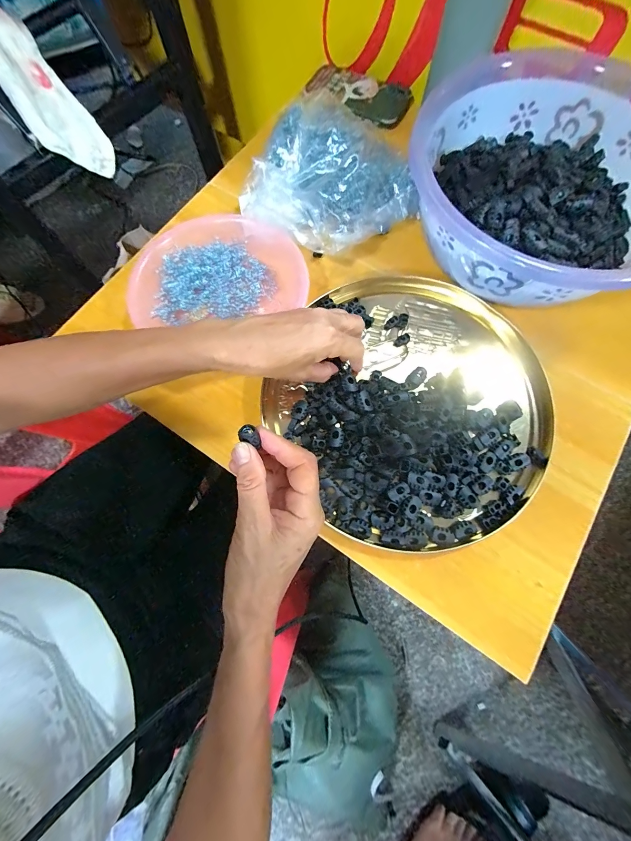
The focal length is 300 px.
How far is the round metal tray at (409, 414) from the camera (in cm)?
30.7
